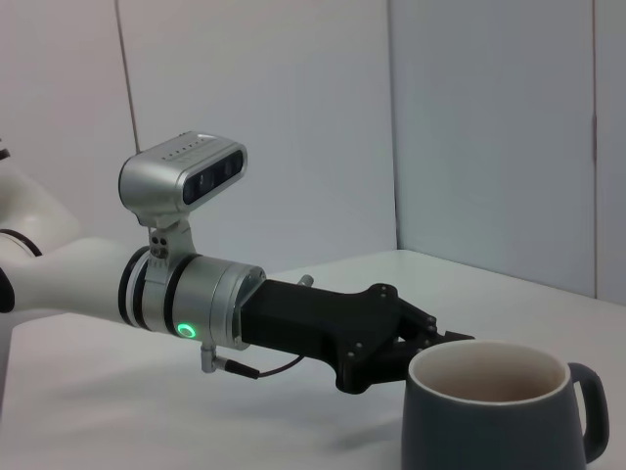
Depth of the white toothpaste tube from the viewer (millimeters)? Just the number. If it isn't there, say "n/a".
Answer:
n/a
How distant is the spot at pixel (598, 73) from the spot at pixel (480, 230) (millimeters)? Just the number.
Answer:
267
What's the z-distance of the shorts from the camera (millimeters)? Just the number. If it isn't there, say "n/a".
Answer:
n/a
